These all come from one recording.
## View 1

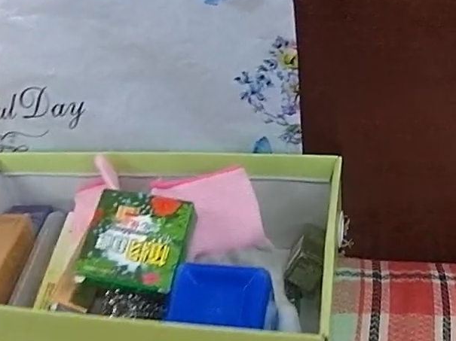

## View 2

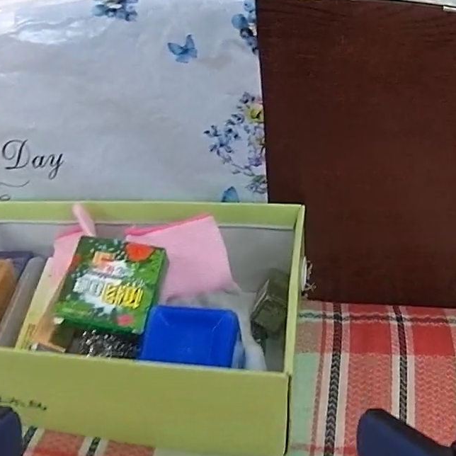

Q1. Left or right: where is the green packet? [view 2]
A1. Left

